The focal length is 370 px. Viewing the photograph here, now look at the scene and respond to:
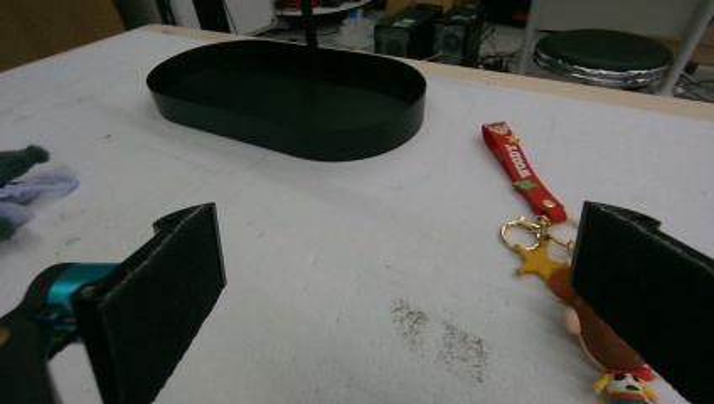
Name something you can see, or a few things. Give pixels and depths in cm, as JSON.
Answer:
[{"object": "red strap", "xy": [514, 170], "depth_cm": 25.8}]

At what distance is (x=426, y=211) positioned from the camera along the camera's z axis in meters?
0.24

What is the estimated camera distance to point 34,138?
0.35 metres

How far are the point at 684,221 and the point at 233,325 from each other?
0.893ft

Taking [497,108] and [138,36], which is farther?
[138,36]

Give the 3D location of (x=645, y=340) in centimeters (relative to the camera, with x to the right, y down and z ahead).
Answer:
(5.8, 2.8, 7.3)

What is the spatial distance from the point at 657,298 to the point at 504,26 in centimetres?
232.6

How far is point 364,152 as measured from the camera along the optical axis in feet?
0.94

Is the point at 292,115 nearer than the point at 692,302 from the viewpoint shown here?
No

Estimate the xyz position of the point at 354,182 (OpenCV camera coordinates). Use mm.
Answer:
(-1, -15, 266)

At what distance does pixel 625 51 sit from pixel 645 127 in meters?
0.83

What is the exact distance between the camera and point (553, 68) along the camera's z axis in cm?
94.8

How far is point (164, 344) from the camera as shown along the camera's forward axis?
67 millimetres

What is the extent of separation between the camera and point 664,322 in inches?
2.71

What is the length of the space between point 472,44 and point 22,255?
178.7 centimetres

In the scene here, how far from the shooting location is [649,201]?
9.44 inches

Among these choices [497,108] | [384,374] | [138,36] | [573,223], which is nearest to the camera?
[384,374]

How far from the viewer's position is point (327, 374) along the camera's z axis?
16.3cm
